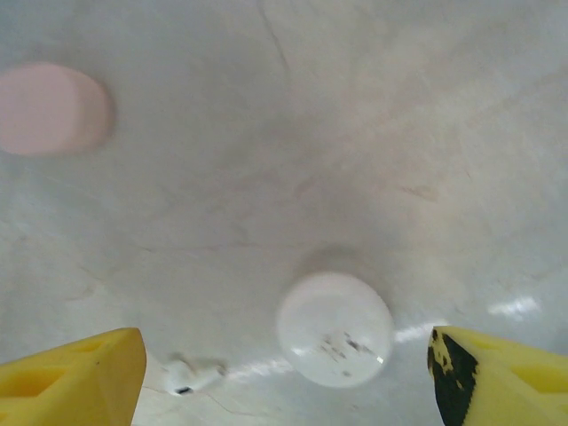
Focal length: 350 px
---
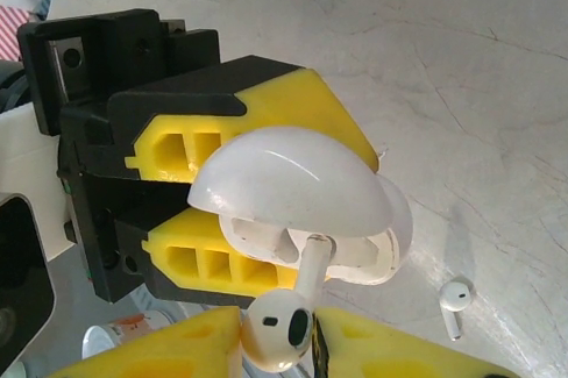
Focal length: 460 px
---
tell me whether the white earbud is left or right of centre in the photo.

Right.

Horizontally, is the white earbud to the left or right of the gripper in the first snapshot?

Left.

